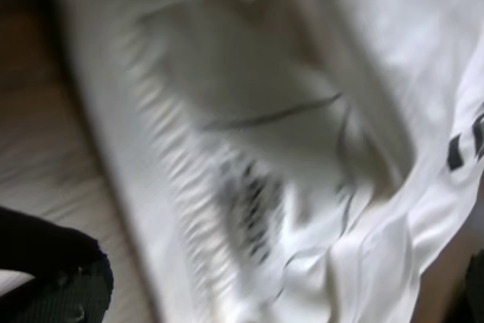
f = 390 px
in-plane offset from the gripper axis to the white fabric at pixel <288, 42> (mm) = 1 to the right and 53 up
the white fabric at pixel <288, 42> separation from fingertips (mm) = 55
